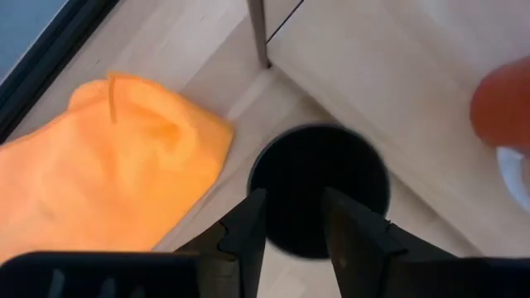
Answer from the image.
Operator: Which way is the orange cloth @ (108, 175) from the fingertips, left or right, and how far? Reply in plain English.
Robot: Should be 16.4 cm to the left.
Operator: In gripper-forward terms, how far away is the orange cloth from the tips? Reply in plain English.
Robot: 13.6 cm in the pointing direction.
